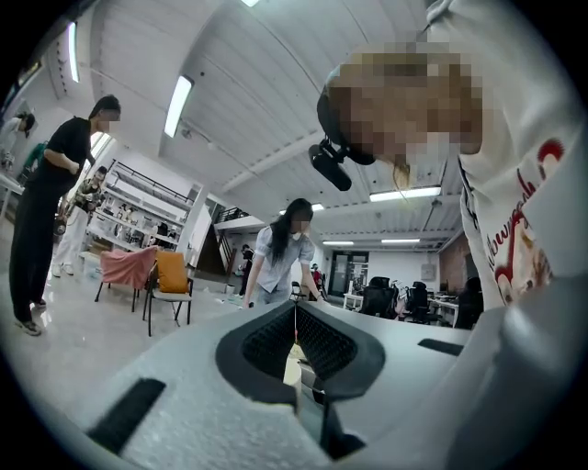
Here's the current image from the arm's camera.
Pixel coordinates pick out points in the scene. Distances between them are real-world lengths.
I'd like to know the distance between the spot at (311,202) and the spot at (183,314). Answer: approximately 3.61 meters
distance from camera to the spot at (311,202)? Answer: approximately 3.64 meters
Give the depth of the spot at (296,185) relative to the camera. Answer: approximately 3.09 meters
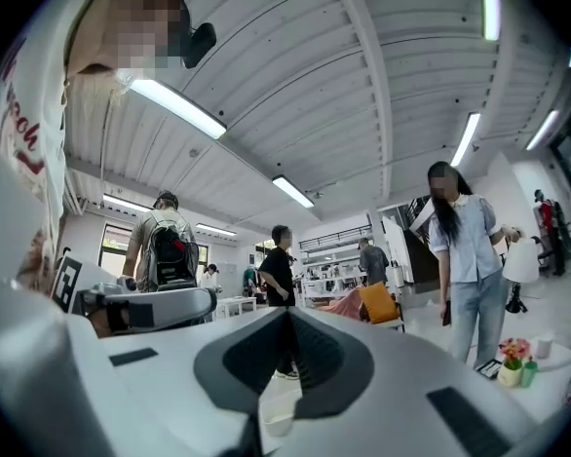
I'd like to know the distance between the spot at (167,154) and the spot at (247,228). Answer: approximately 2.96 meters
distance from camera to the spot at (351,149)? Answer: approximately 2.12 meters
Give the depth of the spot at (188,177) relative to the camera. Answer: approximately 2.35 meters
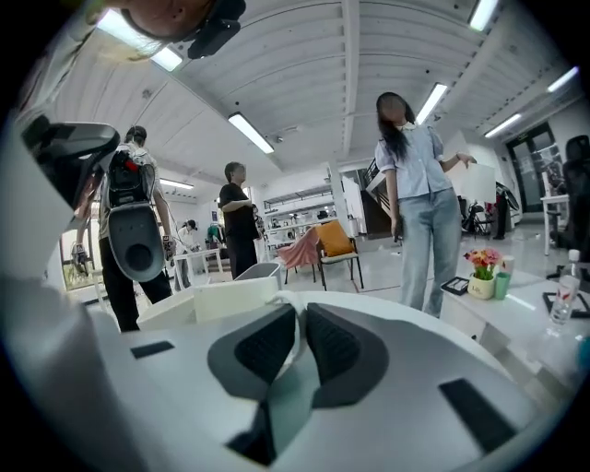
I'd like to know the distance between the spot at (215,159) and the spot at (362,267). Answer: approximately 4.04 meters
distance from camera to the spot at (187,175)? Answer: approximately 2.84 meters
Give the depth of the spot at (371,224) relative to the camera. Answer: approximately 5.67 meters
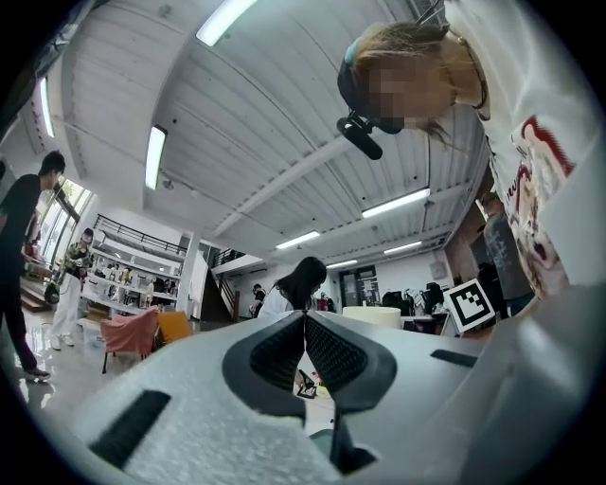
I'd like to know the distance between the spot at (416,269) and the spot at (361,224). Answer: approximately 3.89 meters
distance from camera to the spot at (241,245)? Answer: approximately 4.32 meters
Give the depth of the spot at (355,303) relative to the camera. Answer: approximately 5.48 meters
